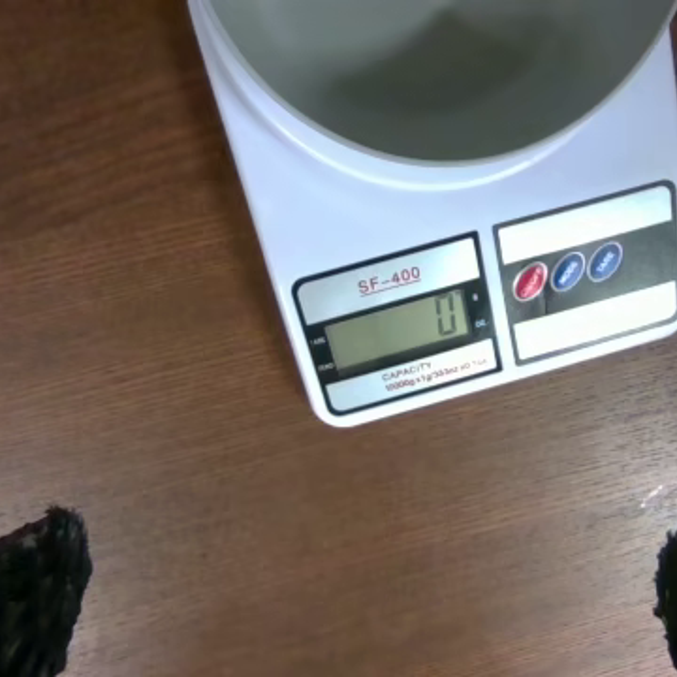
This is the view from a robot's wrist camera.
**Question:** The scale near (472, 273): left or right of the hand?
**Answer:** right

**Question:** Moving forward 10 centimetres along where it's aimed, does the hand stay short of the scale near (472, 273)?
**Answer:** yes

